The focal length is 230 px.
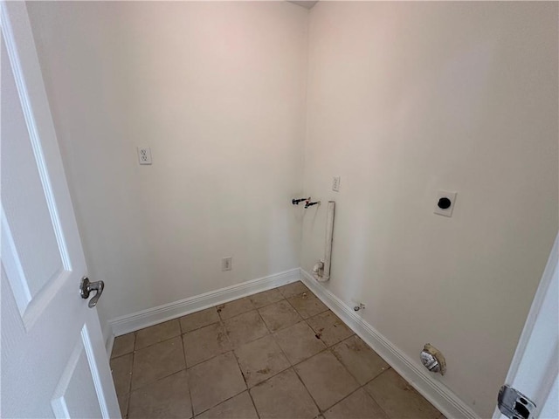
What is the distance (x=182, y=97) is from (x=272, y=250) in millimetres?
1416

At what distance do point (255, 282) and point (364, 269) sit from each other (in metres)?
1.02

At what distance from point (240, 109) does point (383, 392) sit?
2.03 meters

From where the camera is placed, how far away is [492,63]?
0.89 m

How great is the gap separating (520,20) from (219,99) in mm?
1502

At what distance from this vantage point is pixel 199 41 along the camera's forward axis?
146cm

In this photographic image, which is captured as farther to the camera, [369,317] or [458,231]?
[369,317]

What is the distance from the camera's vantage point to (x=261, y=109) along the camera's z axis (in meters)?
1.75

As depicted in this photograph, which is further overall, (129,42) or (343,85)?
(343,85)

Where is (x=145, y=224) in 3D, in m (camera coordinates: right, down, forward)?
(-0.93, 0.11, 1.58)

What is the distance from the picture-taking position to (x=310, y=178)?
6.61 feet

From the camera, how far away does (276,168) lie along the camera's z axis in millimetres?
1944

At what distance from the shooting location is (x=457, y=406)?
1.15 m

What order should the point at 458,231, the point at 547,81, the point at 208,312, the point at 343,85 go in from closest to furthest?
the point at 547,81 → the point at 458,231 → the point at 343,85 → the point at 208,312

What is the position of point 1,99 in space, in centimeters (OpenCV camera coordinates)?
(-52, -21, 42)

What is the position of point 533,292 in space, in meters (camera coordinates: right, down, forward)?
(0.96, 0.32, 0.86)

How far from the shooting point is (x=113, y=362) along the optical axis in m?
1.45

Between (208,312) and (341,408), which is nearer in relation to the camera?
(341,408)

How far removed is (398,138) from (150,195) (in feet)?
5.22

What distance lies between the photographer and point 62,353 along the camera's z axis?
1.78ft

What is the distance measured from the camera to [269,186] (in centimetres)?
195

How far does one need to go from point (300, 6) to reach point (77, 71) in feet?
5.08

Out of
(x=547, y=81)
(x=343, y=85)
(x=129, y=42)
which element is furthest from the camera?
(x=343, y=85)
